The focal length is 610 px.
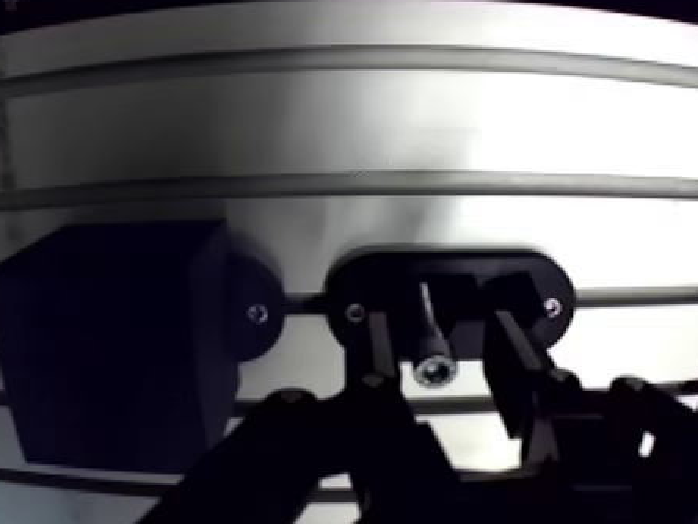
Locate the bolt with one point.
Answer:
[430,341]

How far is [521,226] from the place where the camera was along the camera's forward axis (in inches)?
9.53

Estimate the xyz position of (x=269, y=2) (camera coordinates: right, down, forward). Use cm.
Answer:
(-3.0, -10.0, 21.6)

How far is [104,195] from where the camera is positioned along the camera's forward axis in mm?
240

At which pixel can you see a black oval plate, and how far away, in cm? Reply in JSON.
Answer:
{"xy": [449, 275], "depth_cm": 23.6}

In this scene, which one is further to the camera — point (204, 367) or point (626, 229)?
point (626, 229)

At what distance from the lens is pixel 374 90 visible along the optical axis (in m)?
0.23

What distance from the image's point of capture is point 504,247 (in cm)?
24.4

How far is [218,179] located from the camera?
9.49 inches

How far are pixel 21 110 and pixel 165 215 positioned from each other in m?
0.08

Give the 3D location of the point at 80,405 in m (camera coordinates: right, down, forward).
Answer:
(-0.090, 0.048, 0.185)

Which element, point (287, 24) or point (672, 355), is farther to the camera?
point (672, 355)

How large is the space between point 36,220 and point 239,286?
97 mm

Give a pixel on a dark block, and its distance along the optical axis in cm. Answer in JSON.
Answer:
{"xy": [112, 353], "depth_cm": 18.0}

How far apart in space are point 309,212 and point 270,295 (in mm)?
37

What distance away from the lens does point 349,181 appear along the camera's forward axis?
0.24 metres

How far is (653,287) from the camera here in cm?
25.8

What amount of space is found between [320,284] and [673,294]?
6.60 inches

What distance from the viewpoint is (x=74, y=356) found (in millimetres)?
180

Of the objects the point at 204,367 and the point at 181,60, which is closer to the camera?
the point at 204,367
